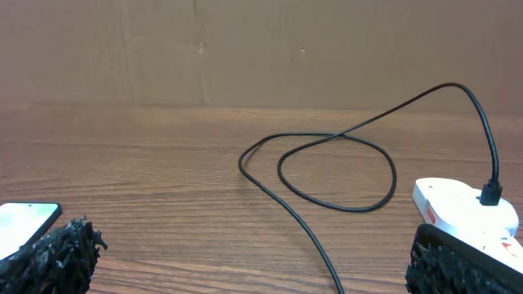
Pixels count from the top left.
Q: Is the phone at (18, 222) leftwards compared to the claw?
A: yes
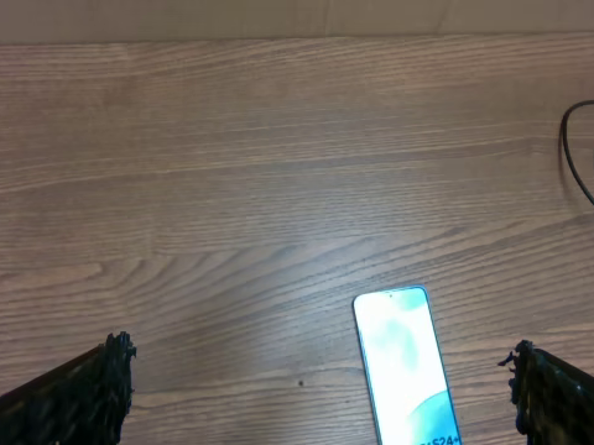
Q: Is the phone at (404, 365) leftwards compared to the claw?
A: no
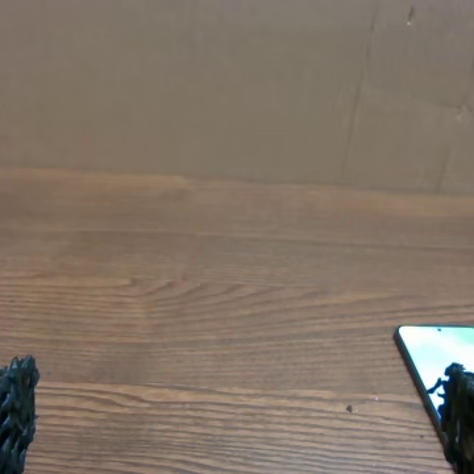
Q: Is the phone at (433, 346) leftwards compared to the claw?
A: no
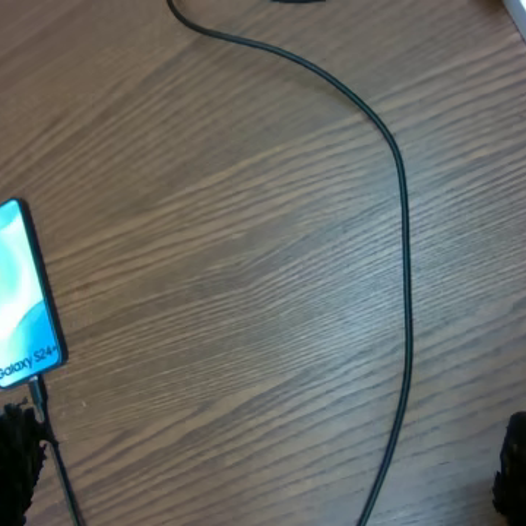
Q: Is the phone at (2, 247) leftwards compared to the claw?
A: yes
